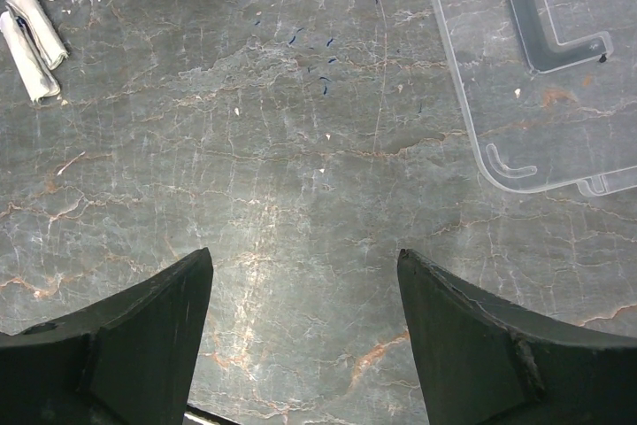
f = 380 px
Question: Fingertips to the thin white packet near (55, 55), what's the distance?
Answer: about 0.309 m

